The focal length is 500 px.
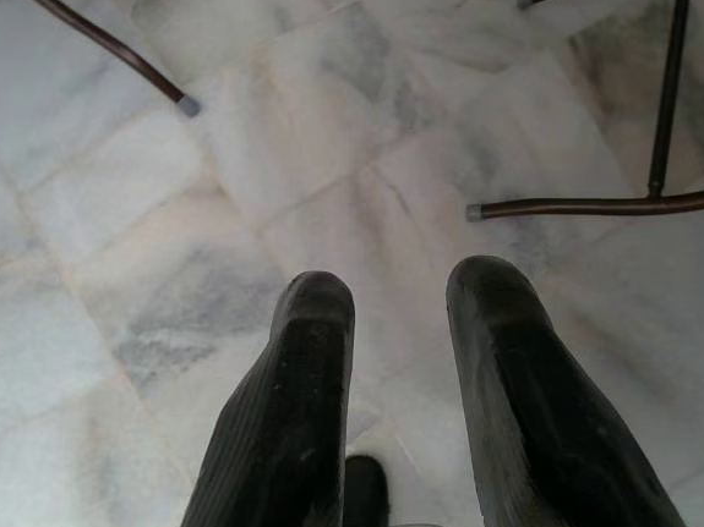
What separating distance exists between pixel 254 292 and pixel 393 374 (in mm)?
221

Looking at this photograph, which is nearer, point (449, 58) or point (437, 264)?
point (437, 264)

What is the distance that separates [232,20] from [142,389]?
60.1 cm

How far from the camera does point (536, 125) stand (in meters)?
0.789

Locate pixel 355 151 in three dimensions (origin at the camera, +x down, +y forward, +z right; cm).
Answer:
(-17.0, 75.4, 0.6)

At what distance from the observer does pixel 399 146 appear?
759mm

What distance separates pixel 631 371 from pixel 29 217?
0.880 metres

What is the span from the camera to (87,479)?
2.088 ft

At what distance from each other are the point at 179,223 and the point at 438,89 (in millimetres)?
454

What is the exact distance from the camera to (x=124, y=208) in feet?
2.388

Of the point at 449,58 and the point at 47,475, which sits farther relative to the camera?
the point at 449,58

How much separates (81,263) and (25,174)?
0.563ft

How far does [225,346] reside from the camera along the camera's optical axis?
2.210 feet

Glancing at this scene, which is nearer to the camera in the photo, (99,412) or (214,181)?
(99,412)

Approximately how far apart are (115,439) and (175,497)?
0.108 meters

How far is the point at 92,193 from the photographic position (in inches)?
28.94

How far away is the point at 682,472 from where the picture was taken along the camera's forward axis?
633 mm

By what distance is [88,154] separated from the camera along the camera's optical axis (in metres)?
0.753

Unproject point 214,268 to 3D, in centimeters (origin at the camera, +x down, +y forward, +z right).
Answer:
(0.7, 70.2, -19.1)

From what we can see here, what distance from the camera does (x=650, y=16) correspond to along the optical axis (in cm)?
84.9

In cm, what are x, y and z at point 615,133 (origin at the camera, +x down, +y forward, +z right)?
(-21.3, 79.5, 43.3)
